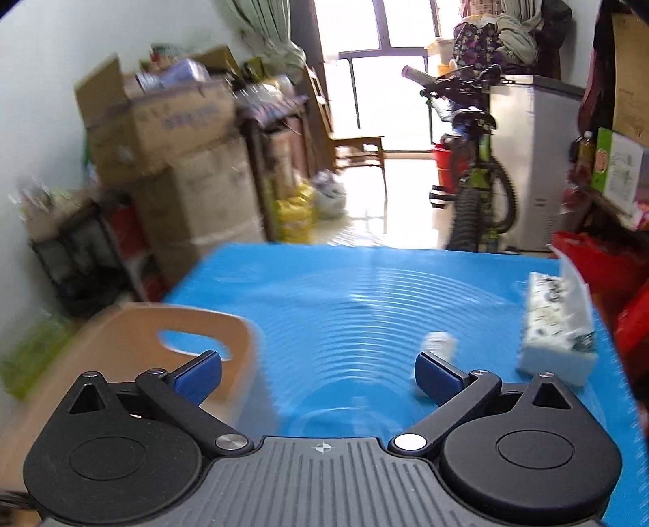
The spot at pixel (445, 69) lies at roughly 162.0 centimeters from the camera.
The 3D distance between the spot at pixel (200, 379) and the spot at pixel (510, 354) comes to 32.3 centimeters.
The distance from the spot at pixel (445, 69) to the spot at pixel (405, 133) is 105.2 centimeters.
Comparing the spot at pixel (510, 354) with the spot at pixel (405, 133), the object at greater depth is the spot at pixel (405, 133).
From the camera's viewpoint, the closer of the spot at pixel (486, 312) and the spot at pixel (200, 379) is the spot at pixel (200, 379).
